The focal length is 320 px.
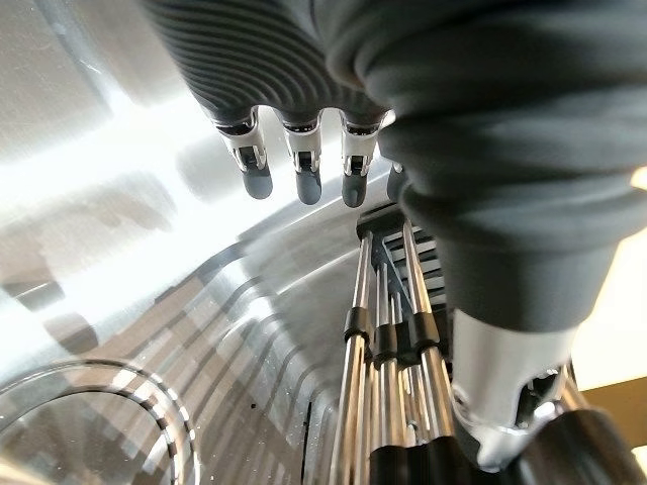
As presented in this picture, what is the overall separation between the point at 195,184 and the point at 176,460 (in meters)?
0.237

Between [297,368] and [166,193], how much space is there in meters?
0.246

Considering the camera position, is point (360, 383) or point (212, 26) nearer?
point (212, 26)

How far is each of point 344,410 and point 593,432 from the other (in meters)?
0.073

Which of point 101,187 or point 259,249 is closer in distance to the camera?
point 101,187

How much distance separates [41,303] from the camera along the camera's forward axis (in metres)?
0.192

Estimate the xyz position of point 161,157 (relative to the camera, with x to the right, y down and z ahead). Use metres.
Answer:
(-0.158, -0.098, 0.296)

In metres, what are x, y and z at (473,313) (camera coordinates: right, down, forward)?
(0.029, 0.011, 0.065)

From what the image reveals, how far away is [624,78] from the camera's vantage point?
0.136 feet

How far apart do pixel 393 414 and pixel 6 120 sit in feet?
0.927

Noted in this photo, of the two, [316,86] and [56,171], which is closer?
[316,86]

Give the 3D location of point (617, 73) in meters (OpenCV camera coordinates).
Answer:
(0.038, -0.025, 0.041)

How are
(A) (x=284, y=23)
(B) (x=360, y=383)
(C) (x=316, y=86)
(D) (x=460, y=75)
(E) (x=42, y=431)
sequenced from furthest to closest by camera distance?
1. (E) (x=42, y=431)
2. (B) (x=360, y=383)
3. (C) (x=316, y=86)
4. (A) (x=284, y=23)
5. (D) (x=460, y=75)

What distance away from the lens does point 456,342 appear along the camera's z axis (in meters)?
0.072

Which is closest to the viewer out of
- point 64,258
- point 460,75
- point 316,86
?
point 460,75

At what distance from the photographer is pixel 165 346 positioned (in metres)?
0.248

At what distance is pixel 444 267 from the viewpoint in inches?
2.65

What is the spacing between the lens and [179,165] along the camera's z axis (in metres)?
0.308

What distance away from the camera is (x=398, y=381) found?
0.404 feet

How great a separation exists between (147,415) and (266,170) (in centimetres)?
18.6

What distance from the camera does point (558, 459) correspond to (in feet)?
0.239

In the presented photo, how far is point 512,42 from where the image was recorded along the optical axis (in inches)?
1.66

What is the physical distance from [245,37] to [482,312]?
7.9cm
